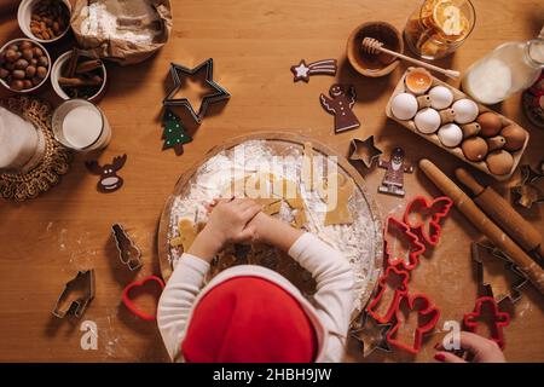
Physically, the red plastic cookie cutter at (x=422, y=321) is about 9.2cm in length.
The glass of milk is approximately 8.0cm in width.
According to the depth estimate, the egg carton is 100.6cm from the camera.
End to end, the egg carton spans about 22.9cm.
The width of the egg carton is 9.0cm.
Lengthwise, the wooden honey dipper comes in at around 16.3cm.
